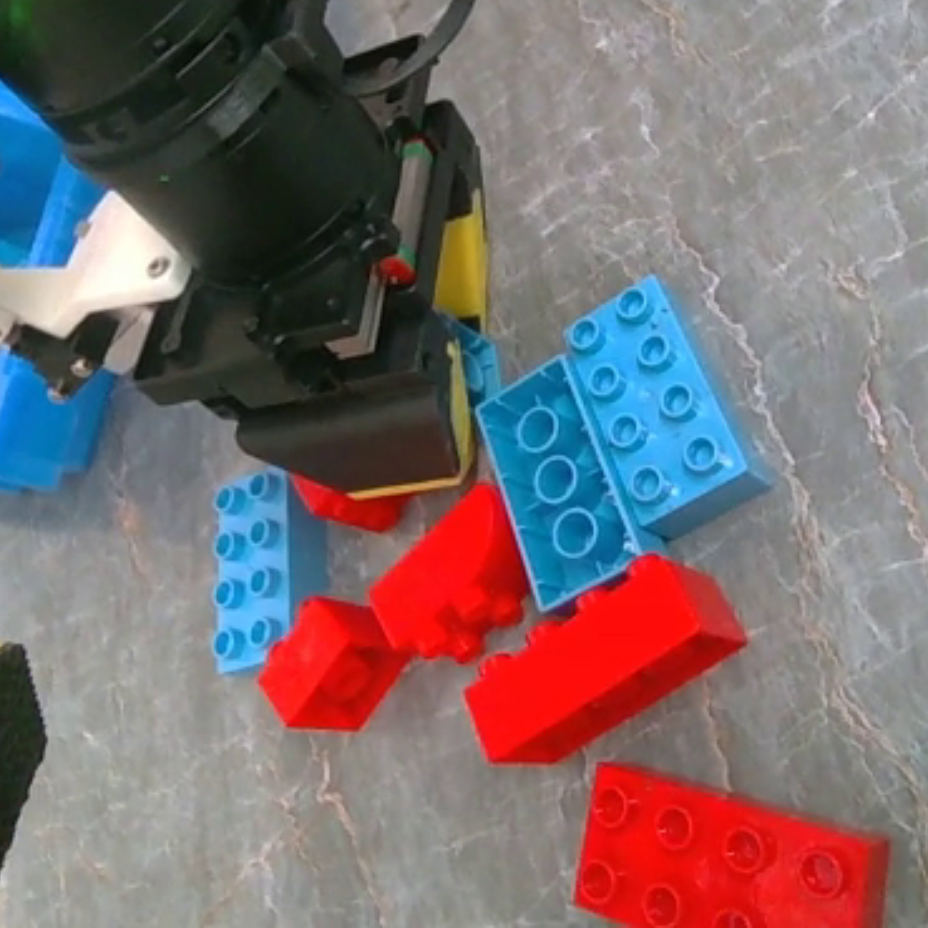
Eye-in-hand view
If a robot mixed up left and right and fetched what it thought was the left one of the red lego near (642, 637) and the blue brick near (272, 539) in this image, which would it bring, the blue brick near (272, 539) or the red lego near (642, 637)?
the red lego
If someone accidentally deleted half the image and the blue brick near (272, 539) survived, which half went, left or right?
right
